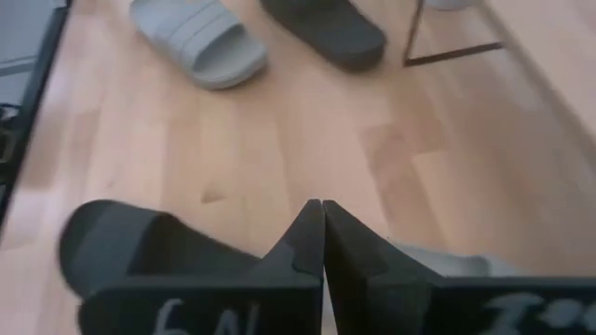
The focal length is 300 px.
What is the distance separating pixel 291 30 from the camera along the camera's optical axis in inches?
17.03

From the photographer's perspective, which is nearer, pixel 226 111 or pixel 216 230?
pixel 216 230

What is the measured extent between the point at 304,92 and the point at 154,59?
236 mm

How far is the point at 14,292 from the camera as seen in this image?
302 millimetres

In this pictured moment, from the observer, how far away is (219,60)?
1.294 ft

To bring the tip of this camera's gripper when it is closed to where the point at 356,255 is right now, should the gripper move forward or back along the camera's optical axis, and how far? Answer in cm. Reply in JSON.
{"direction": "back", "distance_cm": 4.2}

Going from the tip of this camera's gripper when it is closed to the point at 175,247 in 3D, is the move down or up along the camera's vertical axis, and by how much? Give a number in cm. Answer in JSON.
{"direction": "down", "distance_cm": 5.4}

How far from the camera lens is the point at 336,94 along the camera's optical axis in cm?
38.1

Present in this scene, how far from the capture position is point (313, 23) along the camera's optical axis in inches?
16.08

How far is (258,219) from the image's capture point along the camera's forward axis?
0.313 m

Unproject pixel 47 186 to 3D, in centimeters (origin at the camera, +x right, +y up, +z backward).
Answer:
(-29.8, -2.4, -35.8)

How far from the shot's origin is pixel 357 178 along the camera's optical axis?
325mm

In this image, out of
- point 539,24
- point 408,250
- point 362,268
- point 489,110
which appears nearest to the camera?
point 362,268

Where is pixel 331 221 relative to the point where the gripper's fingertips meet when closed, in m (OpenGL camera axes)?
(-0.001, 0.003, 0.024)

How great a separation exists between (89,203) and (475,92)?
0.450 meters

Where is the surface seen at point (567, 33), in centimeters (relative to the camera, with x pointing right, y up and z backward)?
(18.1, 8.9, -20.1)

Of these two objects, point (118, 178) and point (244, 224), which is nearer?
point (244, 224)

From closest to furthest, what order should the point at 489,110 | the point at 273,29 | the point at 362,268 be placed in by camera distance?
the point at 362,268 → the point at 489,110 → the point at 273,29

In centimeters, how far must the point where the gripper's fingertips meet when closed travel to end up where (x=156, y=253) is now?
20.4

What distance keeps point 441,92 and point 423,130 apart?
0.063 metres

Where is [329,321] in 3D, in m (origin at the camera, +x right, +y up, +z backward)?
(0.028, -0.135, -0.262)

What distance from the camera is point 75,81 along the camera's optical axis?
0.440 m

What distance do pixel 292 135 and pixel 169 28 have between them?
0.214 meters

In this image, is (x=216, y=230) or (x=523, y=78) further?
(x=523, y=78)

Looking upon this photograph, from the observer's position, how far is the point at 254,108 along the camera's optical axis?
1.257 feet

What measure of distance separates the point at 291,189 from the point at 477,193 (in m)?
0.189

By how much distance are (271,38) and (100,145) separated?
27.2 cm
